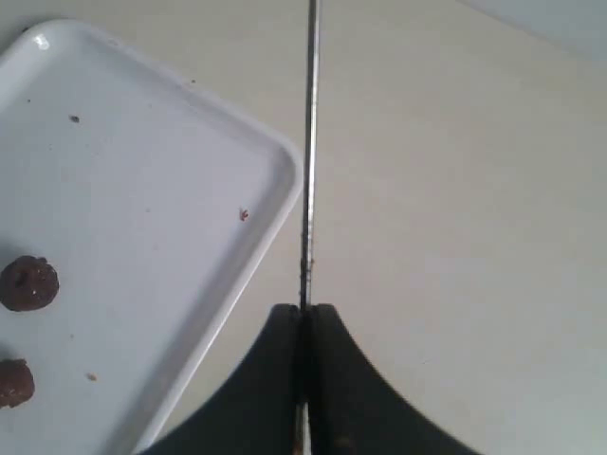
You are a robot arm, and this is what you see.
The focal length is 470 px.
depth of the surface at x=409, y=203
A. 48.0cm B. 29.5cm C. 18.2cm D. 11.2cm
B
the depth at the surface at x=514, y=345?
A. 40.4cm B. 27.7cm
B
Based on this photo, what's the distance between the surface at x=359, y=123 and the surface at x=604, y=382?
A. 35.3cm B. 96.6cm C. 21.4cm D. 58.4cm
C
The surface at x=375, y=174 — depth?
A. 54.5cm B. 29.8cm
B
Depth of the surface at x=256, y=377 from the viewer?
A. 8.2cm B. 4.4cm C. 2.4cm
A
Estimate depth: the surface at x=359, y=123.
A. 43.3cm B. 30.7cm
B
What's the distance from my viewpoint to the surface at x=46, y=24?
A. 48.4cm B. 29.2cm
B
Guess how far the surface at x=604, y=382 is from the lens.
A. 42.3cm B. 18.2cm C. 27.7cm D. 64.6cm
C
